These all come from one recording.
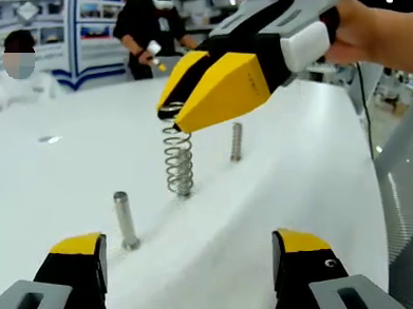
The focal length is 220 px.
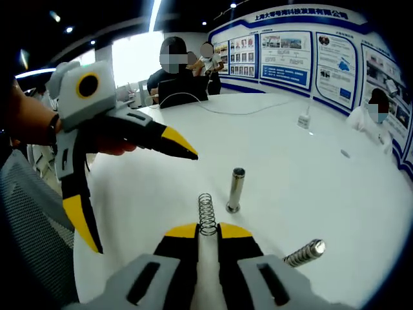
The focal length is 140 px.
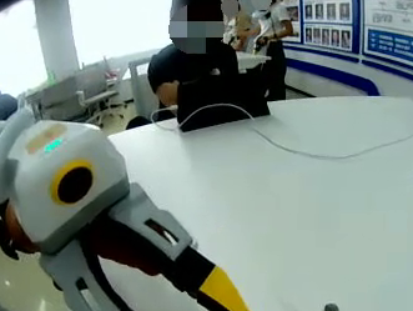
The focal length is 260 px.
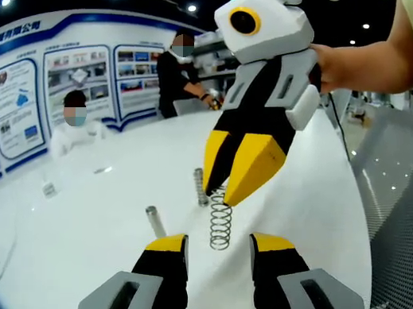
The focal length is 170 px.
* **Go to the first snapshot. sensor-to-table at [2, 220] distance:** 7 inches
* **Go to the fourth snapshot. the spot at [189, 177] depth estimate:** 14 inches
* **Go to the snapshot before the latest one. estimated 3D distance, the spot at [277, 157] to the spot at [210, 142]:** 6 inches
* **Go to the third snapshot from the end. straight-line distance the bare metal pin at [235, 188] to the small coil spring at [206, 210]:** 2 inches
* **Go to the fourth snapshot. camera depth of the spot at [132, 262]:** 6 inches
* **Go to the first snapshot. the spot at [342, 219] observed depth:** 9 inches
